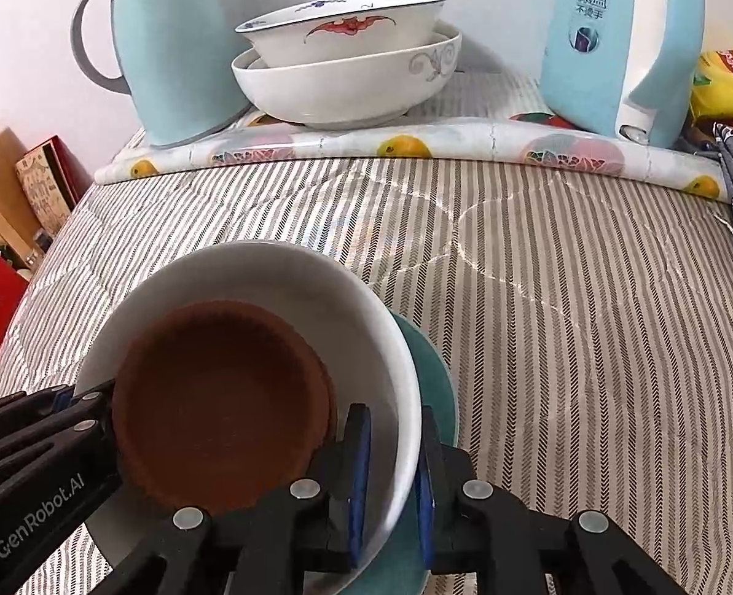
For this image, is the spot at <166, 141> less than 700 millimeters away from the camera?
Yes.
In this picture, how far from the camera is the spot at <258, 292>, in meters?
0.135 meters.
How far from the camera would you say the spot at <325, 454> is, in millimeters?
91 millimeters.
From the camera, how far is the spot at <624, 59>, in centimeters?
19.0 centimeters.
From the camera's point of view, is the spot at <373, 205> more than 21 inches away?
No.
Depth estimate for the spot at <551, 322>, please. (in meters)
0.176 meters.
